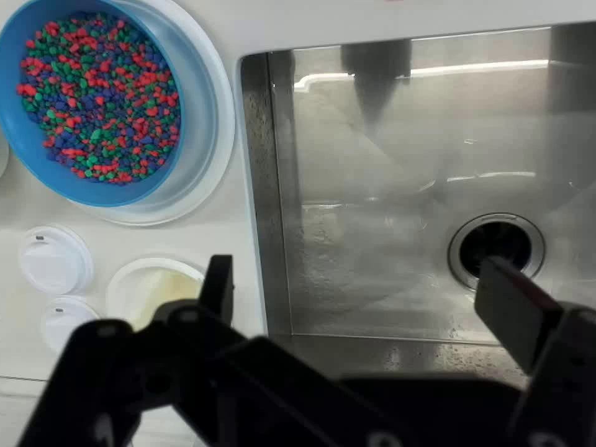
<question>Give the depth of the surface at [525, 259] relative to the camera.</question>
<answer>About 62.1 centimetres</answer>
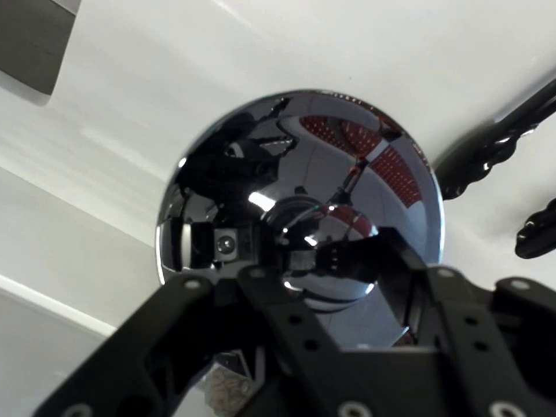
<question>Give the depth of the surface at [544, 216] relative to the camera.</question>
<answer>About 36.1 centimetres</answer>
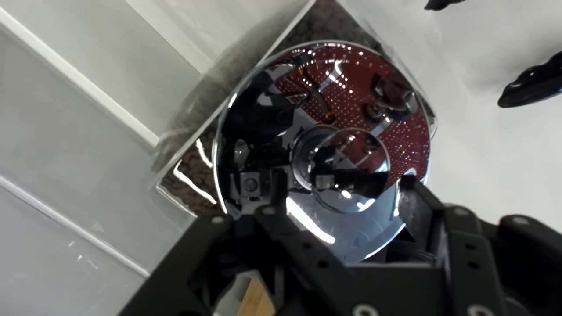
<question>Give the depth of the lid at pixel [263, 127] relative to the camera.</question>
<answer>About 16.7 centimetres</answer>
